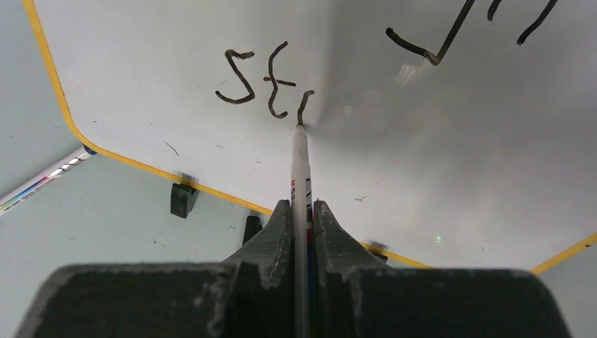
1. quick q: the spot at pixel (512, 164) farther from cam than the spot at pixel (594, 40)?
yes
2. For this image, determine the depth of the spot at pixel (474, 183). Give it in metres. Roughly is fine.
0.18
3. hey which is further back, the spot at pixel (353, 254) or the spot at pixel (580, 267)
spot at pixel (580, 267)
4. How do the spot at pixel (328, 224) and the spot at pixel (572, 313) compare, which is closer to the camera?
spot at pixel (328, 224)
